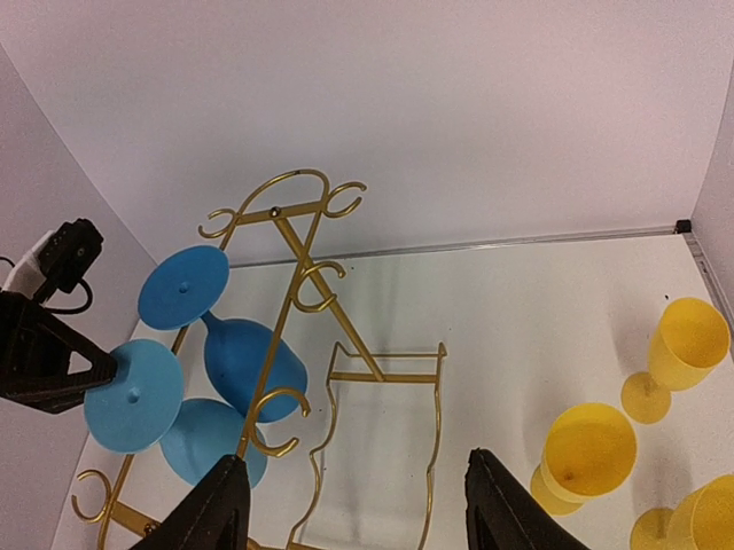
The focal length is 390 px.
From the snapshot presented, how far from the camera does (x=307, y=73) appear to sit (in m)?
0.489

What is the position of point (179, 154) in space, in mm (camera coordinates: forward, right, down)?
(614, -311, -211)

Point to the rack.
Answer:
(301,269)

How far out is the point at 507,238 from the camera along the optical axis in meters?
0.664

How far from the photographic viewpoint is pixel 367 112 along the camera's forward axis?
52.7 centimetres

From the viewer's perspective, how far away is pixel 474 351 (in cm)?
53.4

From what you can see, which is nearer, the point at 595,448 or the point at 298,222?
the point at 595,448

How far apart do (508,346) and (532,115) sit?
0.329 meters

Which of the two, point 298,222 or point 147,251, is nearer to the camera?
point 298,222

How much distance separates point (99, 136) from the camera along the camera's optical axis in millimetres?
592

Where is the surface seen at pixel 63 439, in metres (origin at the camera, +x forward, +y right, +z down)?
(0.555, -0.558, 0.309)

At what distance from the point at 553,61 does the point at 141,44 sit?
58.3 cm

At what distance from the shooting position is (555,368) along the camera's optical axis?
18.77 inches

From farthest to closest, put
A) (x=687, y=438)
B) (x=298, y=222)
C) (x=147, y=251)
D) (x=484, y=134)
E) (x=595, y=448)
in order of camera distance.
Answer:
1. (x=147, y=251)
2. (x=298, y=222)
3. (x=484, y=134)
4. (x=687, y=438)
5. (x=595, y=448)

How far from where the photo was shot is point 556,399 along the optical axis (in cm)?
44.9

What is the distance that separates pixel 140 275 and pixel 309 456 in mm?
596

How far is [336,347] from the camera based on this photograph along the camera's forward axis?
59.7 cm

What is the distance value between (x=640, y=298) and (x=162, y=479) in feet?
2.617
